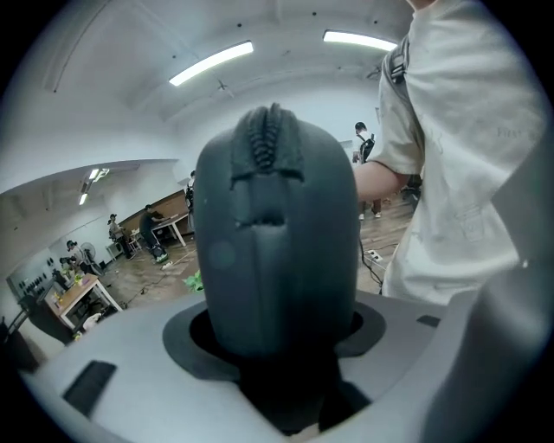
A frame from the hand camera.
Operator: how far away is point 216,120 from the camera in this shot
Reply in plain English.
Robot: About 239 cm from the camera.
Operator: how far away is point 181,134 from the camera in this shot
Reply in plain English.
Robot: About 246 cm from the camera.
Operator: how far away is point 175,152 from the camera in this shot
Reply in plain English.
Robot: About 245 cm from the camera.
